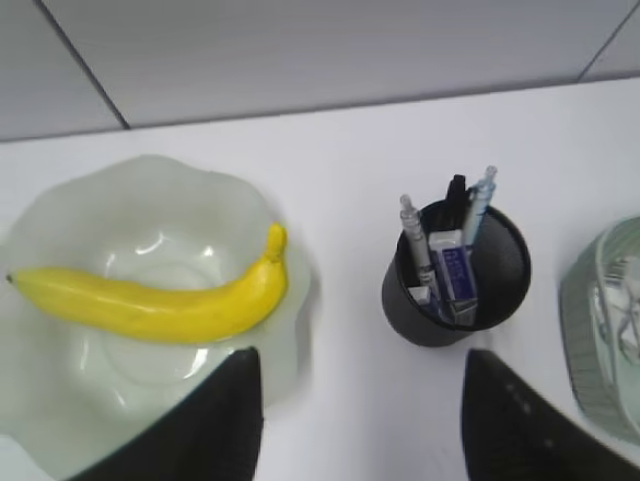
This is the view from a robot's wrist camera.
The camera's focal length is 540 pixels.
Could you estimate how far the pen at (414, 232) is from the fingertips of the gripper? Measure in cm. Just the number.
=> 21.8
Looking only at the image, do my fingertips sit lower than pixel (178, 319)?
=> yes
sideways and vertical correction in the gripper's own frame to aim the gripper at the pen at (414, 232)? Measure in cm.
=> 3.5 to the right, 3.7 down
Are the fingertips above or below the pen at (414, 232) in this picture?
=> below
